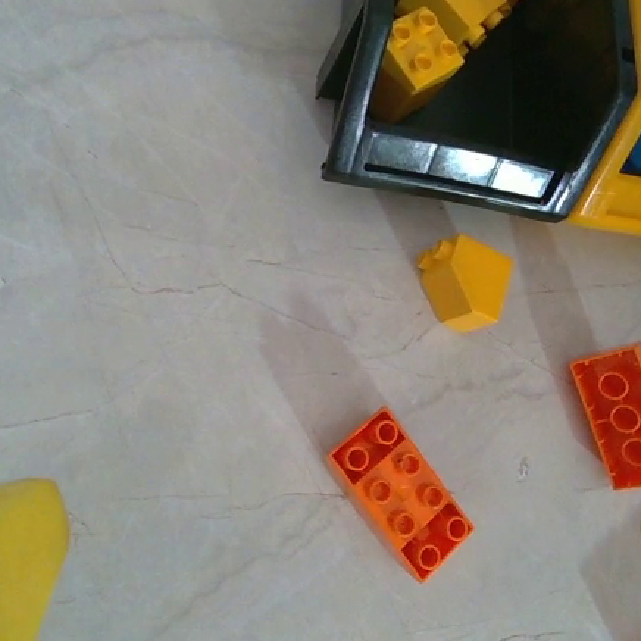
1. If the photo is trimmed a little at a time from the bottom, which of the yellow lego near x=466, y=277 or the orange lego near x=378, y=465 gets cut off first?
the orange lego
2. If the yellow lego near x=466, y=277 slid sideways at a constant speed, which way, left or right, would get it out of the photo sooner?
right
